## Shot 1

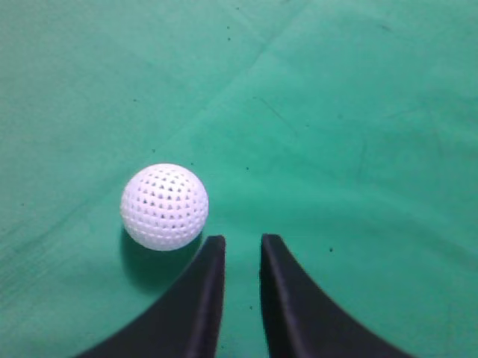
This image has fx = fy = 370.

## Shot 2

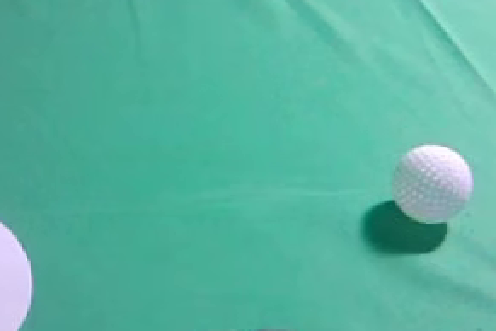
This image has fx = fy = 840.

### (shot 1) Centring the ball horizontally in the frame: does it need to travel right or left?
Right

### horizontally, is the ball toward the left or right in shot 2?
Right

